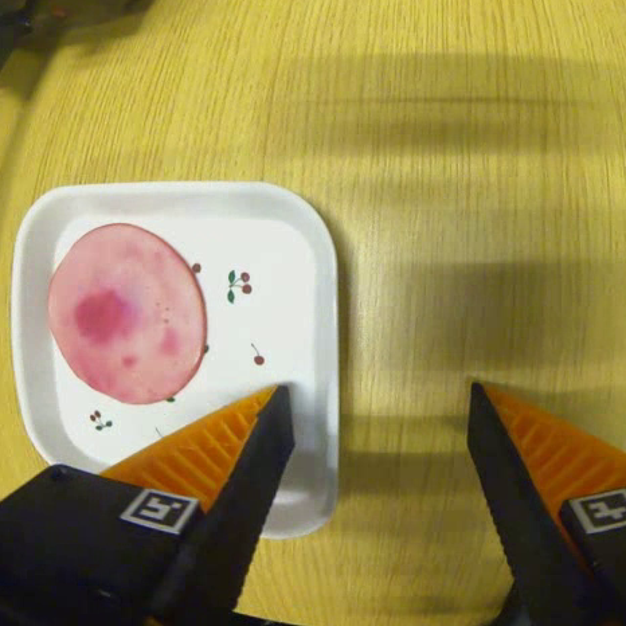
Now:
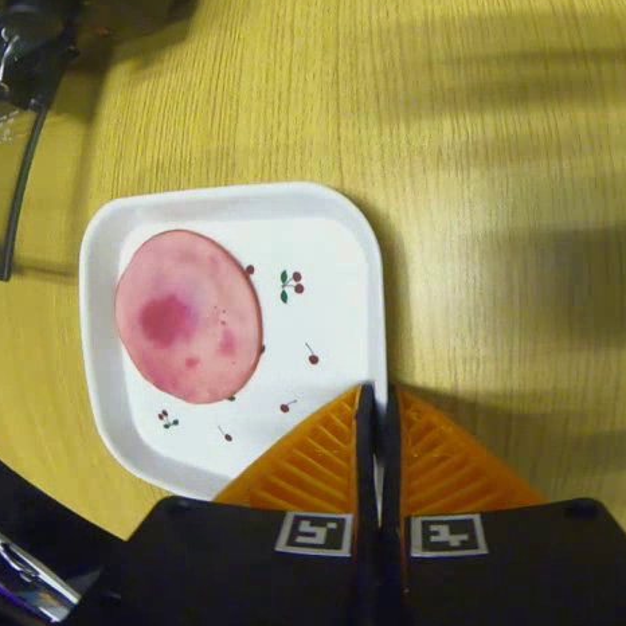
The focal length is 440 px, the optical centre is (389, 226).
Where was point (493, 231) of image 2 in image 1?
[395, 254]
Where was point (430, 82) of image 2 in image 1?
[358, 108]
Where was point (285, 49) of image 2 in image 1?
[228, 57]
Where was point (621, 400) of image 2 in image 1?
hidden
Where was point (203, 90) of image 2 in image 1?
[142, 86]
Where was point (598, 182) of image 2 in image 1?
[499, 217]
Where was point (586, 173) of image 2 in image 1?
[489, 209]
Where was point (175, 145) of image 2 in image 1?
[106, 137]
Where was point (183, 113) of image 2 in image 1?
[119, 106]
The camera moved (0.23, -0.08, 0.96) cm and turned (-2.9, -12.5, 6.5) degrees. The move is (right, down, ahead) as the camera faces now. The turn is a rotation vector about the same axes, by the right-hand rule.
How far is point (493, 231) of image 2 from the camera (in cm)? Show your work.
Same point in image 1: (395, 254)
Lens distortion: small
Corrected for the turn = (395, 254) rotated by (2.9, 12.5, -6.5) degrees = (495, 226)
Disparity in y = 226 - 231 = -5 px, too small to triangulate
Depth by eye ~ 15.1 cm
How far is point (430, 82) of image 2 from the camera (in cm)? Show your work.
Same point in image 1: (358, 108)
Lens distortion: too large to triangulate
Depth by eye ~ 16.5 cm
